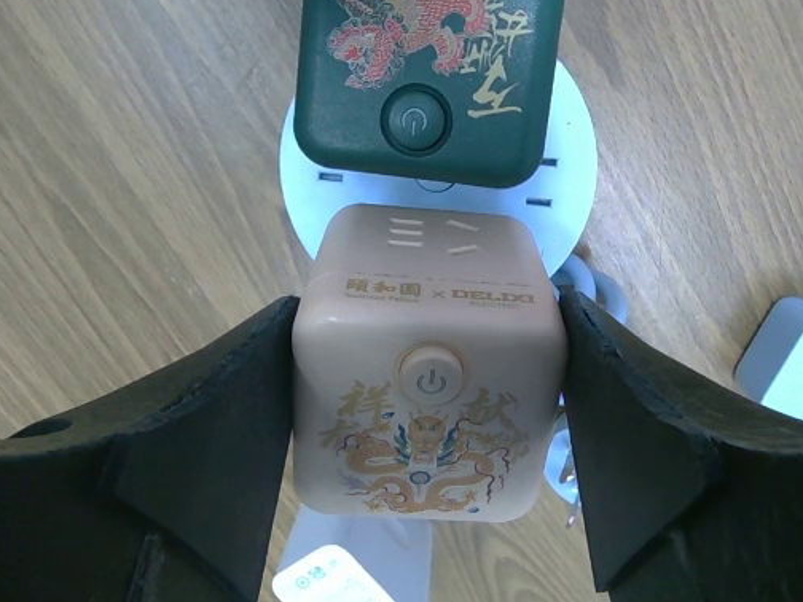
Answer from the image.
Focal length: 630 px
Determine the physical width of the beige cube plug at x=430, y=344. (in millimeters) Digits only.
53

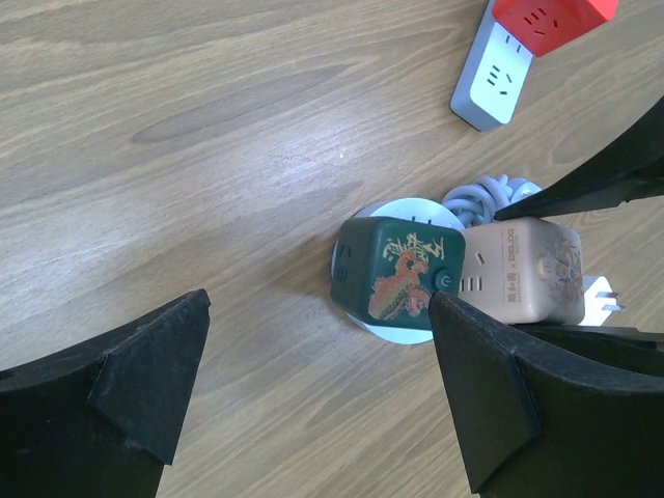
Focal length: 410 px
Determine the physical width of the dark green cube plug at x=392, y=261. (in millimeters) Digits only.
72

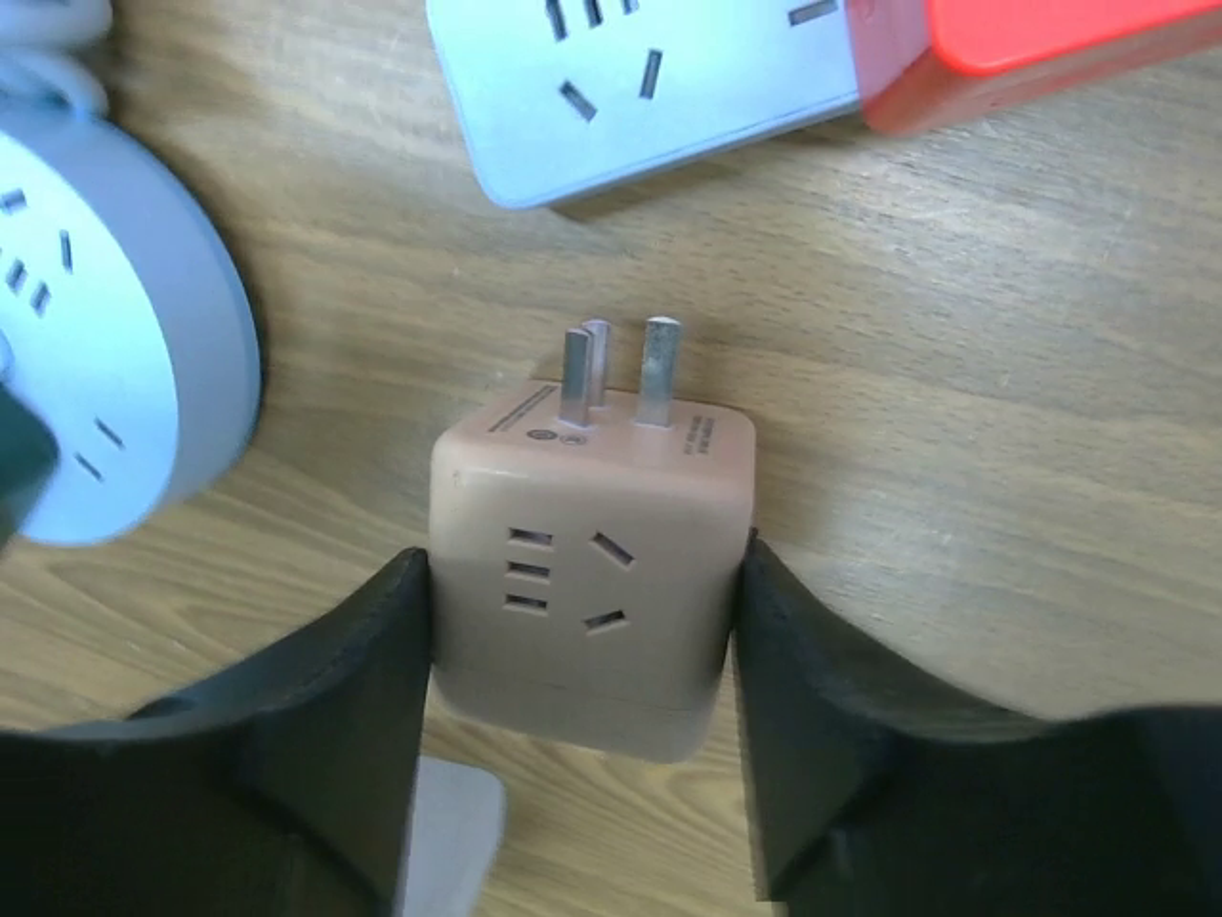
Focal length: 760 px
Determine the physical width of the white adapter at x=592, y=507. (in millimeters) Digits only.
52

